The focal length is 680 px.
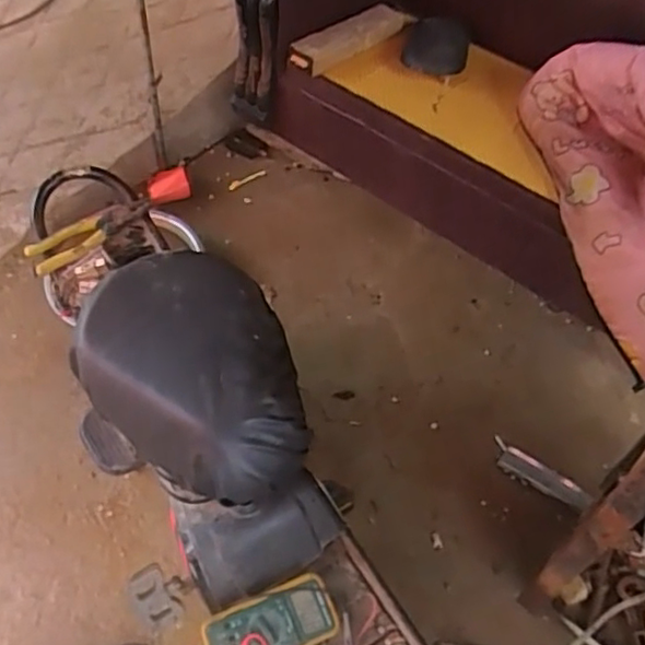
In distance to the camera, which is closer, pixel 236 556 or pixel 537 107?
pixel 236 556

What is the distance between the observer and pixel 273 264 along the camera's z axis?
1.799m

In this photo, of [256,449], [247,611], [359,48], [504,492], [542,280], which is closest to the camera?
[256,449]

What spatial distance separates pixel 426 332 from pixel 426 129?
501 mm

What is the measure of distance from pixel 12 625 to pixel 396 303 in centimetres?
111.6

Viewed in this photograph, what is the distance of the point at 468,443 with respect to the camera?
151.3 centimetres

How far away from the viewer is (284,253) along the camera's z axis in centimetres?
182.7

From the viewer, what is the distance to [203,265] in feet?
2.661

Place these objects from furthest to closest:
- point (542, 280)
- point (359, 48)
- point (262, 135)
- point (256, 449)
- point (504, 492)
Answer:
point (262, 135)
point (359, 48)
point (542, 280)
point (504, 492)
point (256, 449)

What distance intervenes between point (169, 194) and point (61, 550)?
1.016 meters

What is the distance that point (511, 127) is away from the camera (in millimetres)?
1634

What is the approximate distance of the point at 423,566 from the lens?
4.446ft

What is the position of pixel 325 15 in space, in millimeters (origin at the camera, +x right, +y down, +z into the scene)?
(7, -799, 1799)

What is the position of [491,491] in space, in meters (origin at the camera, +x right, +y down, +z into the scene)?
(0.360, 0.360, 1.443)

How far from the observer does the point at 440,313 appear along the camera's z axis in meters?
1.718

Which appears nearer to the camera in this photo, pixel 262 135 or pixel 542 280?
pixel 542 280

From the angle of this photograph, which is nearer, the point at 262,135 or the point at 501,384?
the point at 501,384

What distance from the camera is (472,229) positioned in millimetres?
1639

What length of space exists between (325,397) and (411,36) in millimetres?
977

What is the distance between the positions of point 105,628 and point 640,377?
1159mm

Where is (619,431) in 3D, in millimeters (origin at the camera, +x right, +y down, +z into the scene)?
(656, 241, 1510)

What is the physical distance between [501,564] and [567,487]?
0.233 meters

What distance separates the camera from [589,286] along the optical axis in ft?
4.547
